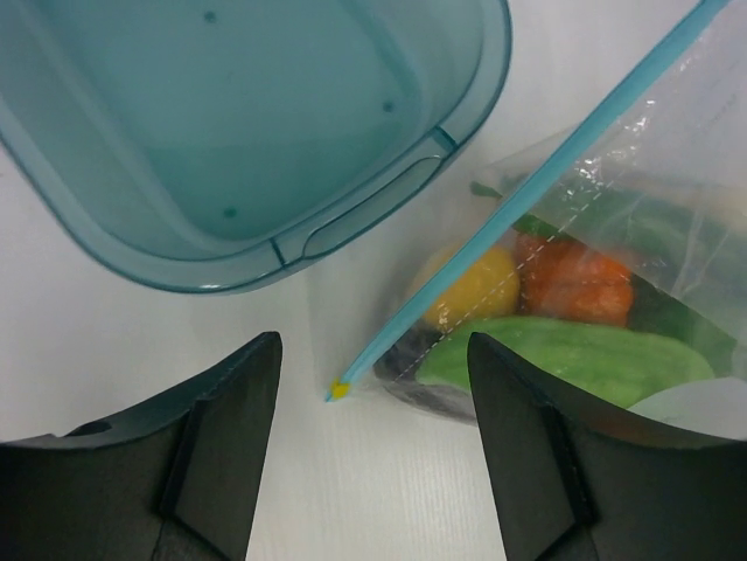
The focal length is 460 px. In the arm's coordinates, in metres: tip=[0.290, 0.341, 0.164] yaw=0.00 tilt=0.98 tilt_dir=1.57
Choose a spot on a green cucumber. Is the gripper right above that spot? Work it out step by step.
Green cucumber: pixel (621, 365)
Going straight down, the gripper lands at: (374, 341)
Offset right in the picture ≈ 0.108 m
Offset up in the picture ≈ -0.010 m
Picture right, in the arm's axes = (cos(yaw), sin(yaw)) = (cos(0.00), sin(0.00)) = (1.000, 0.000)
Picture up, in the arm's axes = (-sin(yaw), cos(yaw)) = (0.000, 1.000)
Move = offset right × picture right + offset up × picture up = 0.108 × (1.000, 0.000) + (-0.010) × (0.000, 1.000) = (0.108, -0.010) m
New position = tip + move = (0.290, 0.341) + (0.108, -0.010) = (0.398, 0.331) m
Distance to move = √(0.108² + (-0.010)²) = 0.108 m
Lined up (within 0.02 m)? 0.108 ≥ 0.02, so no
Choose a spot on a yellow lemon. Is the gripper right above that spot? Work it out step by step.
Yellow lemon: pixel (486, 292)
Going straight down, the gripper lands at: (374, 341)
Offset right in the picture ≈ 0.059 m
Offset up in the picture ≈ 0.025 m
Picture right, in the arm's axes = (cos(yaw), sin(yaw)) = (cos(0.00), sin(0.00)) = (1.000, 0.000)
Picture up, in the arm's axes = (-sin(yaw), cos(yaw)) = (0.000, 1.000)
Move = offset right × picture right + offset up × picture up = 0.059 × (1.000, 0.000) + 0.025 × (0.000, 1.000) = (0.059, 0.025) m
New position = tip + move = (0.290, 0.341) + (0.059, 0.025) = (0.349, 0.366) m
Distance to move = √(0.059² + 0.025²) = 0.064 m
Lined up (within 0.02 m)? 0.064 ≥ 0.02, so no
